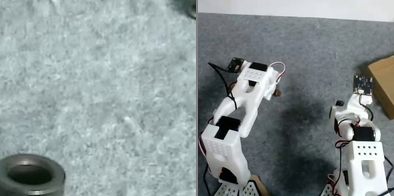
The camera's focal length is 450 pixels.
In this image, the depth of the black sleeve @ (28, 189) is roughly 108 millimeters.
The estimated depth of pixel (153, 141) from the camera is 190 millimeters.
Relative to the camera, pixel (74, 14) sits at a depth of 209 millimeters.
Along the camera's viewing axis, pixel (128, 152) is 188 millimeters out.
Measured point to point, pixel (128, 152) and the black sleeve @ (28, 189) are 85 millimeters apart.
